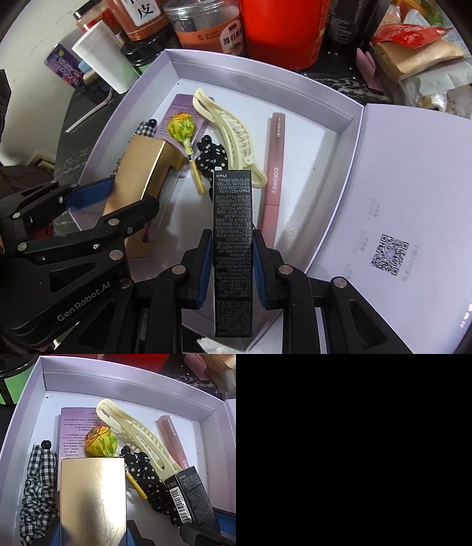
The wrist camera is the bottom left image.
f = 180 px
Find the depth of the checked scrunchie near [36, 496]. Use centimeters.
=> ~12.6 centimeters
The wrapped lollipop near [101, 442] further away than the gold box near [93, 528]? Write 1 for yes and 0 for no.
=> 1
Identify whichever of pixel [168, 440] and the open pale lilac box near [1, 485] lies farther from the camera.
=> pixel [168, 440]
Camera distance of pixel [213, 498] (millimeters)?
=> ~183 millimeters
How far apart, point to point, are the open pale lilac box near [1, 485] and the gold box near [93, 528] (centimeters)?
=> ~7.4 centimeters
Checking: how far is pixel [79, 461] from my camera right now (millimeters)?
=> ~116 millimeters
